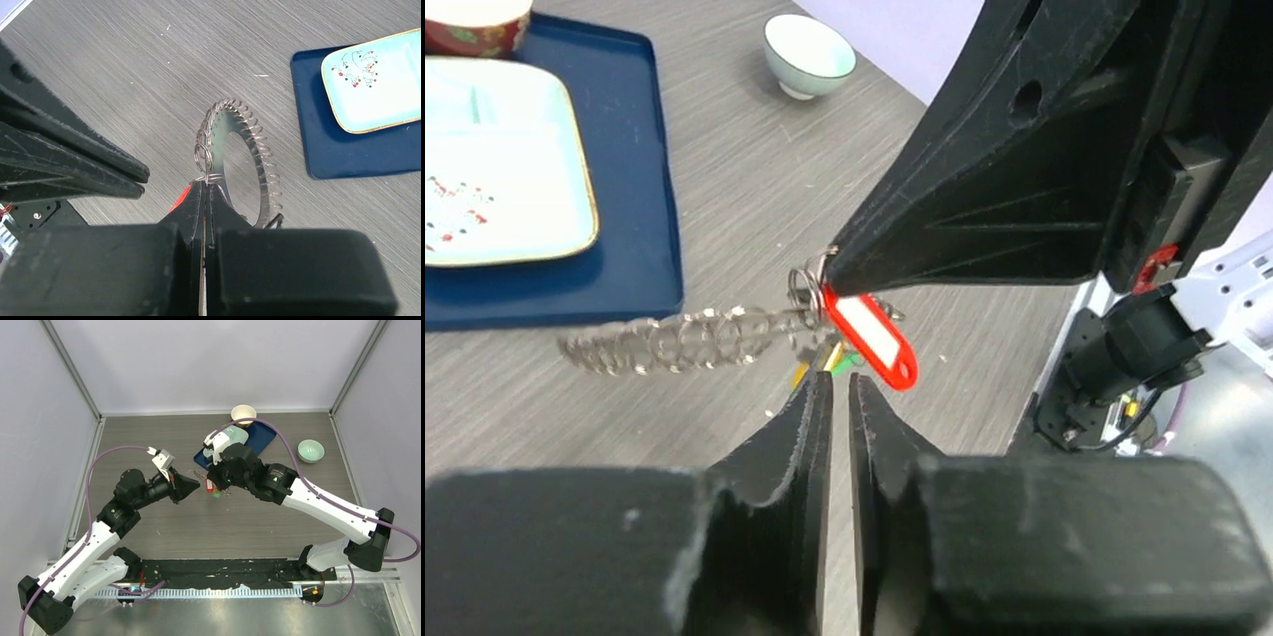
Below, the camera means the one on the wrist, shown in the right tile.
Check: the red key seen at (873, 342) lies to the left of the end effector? no
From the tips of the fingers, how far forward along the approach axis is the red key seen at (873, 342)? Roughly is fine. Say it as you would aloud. one inch
